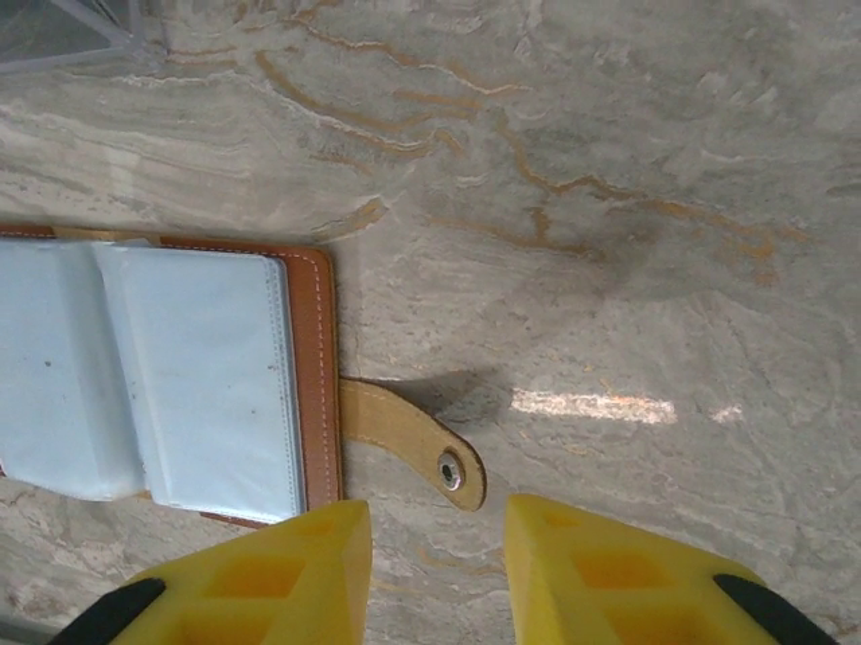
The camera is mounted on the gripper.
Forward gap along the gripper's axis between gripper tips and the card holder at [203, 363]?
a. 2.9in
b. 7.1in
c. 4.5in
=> a
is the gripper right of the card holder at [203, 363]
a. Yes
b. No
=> a
